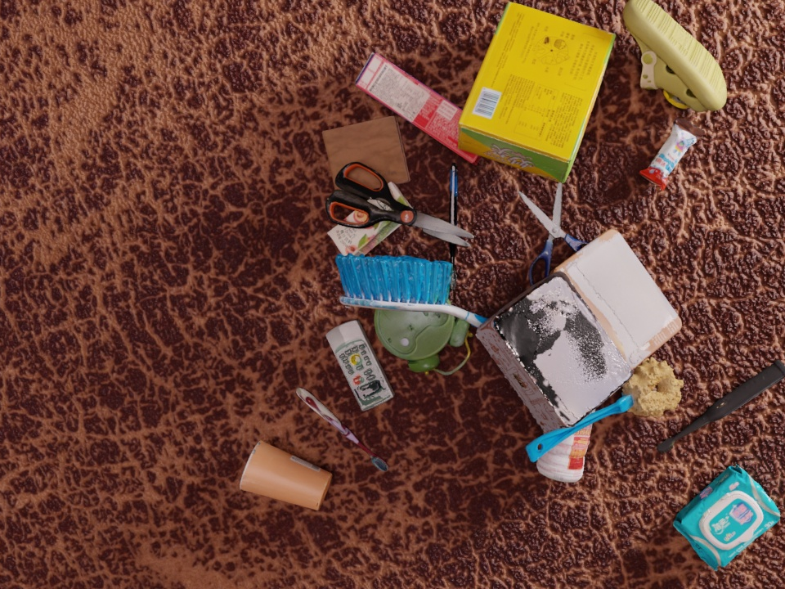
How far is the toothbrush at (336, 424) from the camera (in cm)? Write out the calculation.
Edge pixels: (297, 388), (387, 470)
Physical span across the line of sight ≈ 18.7 cm
Apparent span = √((387 − 297)² + (470 − 388)²) = 122 px
Focal length ≈ 750 px
Depth = focal length × physical span ÷ apparent span = 750 × 18.7 ÷ 122 = 115.0 cm
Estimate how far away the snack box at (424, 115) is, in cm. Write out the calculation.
Edge pixels: (357, 76), (478, 158)
Physical span across the line of sight ≈ 20.8 cm
Apparent span = √((478 − 357)² + (158 − 76)²) = 146 px
Depth = focal length × physical span ÷ apparent span = 750 × 20.8 ÷ 146 = 106.8 cm
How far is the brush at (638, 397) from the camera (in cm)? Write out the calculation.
Edge pixels: (533, 462), (669, 366)
Physical span across the line of sight ≈ 23.1 cm
Apparent span = √((669 − 533)² + (462 − 366)²) = 166 px
Depth = focal length × physical span ÷ apparent span = 750 × 23.1 ÷ 166 = 104.4 cm
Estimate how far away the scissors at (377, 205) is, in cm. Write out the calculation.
Edge pixels: (336, 186), (470, 245)
Physical span across the line of sight ≈ 20.7 cm
Apparent span = √((470 − 336)² + (245 − 186)²) = 146 px
Depth = focal length × physical span ÷ apparent span = 750 × 20.7 ÷ 146 = 106.3 cm
